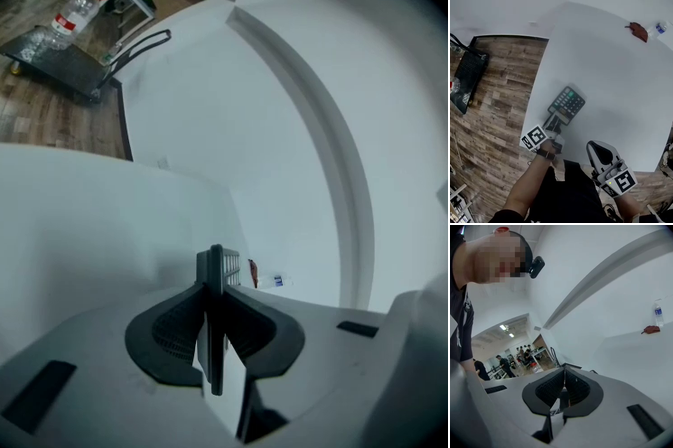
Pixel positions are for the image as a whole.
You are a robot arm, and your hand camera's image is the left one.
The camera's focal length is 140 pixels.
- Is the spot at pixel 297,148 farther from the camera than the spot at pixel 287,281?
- nope
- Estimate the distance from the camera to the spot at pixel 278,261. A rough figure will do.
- The camera is 76 centimetres from the spot at pixel 278,261.
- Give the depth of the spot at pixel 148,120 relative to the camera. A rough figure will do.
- The camera is 74 centimetres from the spot at pixel 148,120.
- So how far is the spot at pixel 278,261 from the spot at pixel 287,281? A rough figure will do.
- It's about 15 centimetres.
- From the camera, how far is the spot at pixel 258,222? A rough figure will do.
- 74 centimetres or so.
